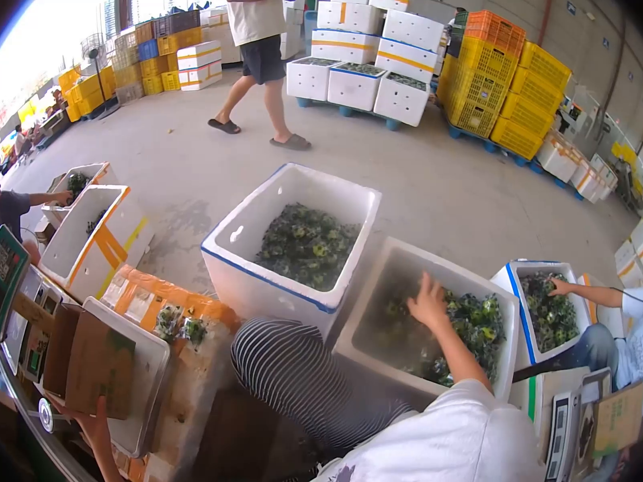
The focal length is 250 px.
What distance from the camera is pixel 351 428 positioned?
35.8 centimetres

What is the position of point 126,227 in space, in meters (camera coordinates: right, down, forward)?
(-0.762, -0.055, 0.743)

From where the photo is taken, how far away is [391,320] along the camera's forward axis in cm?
61.4

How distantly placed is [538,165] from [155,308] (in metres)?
2.959

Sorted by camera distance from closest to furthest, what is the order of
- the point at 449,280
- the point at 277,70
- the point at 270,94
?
the point at 449,280 < the point at 277,70 < the point at 270,94

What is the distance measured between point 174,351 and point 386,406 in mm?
466

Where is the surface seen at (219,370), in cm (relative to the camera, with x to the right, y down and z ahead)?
(-24.4, 30.9, 49.4)

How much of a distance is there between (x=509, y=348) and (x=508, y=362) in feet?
0.136

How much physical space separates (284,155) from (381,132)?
754 millimetres

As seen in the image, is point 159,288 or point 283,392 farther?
point 159,288

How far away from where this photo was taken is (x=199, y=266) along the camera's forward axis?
35.41 inches

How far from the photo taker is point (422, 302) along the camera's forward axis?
53.1cm

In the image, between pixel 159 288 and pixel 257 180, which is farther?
pixel 257 180

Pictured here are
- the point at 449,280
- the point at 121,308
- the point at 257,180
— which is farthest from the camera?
the point at 257,180

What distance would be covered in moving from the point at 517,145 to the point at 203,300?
2358 millimetres

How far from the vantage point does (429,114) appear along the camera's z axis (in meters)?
1.925

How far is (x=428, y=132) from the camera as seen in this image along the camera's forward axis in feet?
5.751

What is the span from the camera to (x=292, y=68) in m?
1.469

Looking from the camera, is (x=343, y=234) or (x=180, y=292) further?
(x=343, y=234)

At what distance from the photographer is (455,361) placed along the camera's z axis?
38.8 cm

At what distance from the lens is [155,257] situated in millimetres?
894

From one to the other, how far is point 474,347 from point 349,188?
2.073 feet

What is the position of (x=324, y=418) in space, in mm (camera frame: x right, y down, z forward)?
(5, 342, 387)
